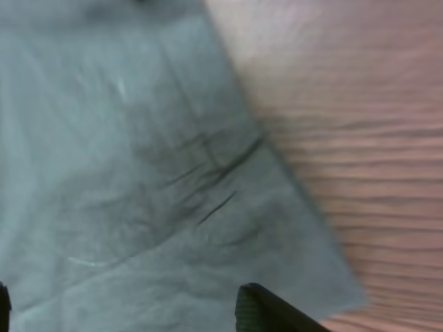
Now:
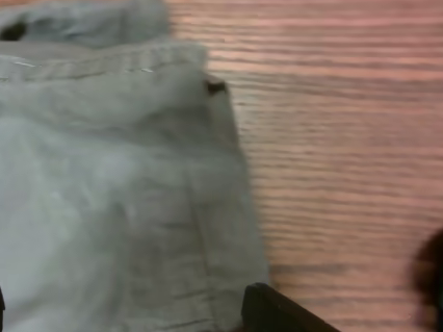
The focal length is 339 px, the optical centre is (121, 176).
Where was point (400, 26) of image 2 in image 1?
out of view
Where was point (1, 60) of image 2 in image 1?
out of view
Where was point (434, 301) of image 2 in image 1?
out of view
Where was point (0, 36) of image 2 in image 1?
out of view
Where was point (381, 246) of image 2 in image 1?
out of view
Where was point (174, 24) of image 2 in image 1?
out of view
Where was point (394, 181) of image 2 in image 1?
out of view
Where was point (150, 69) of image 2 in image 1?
out of view
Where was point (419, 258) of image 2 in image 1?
out of view
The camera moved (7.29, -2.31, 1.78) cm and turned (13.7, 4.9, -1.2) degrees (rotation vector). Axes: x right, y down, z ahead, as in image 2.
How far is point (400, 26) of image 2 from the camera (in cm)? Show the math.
Same point in image 1: out of view, so can't triangulate
Depth ≈ 15.4 cm
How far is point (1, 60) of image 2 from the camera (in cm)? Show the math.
Same point in image 1: out of view, so can't triangulate
Depth ≈ 18.0 cm
